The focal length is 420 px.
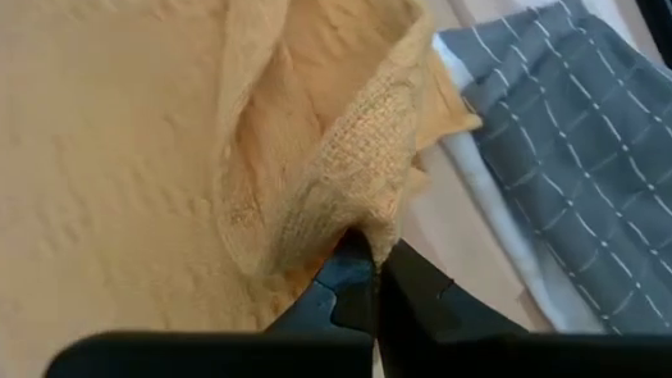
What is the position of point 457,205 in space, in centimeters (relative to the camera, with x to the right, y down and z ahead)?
(8.3, 1.1, 28.3)

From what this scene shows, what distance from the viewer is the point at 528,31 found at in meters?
0.29

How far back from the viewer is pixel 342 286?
72 millimetres

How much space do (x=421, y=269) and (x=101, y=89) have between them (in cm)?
18.6

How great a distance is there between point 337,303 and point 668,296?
0.30 m

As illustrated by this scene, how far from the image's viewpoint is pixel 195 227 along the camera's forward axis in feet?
0.69

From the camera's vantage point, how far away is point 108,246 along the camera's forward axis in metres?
0.20

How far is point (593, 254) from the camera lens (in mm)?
264

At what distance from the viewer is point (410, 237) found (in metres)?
0.27

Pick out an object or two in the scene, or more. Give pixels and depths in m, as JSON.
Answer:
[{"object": "grey cloth", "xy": [577, 169], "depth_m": 0.276}]

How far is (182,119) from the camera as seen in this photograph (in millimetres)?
210

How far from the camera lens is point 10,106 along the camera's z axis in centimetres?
18.3

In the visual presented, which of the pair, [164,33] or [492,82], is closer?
[164,33]

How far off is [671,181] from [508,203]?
117mm

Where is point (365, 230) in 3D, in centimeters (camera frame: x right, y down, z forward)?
(0.7, 1.0, 10.0)

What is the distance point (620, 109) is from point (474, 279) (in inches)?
6.00
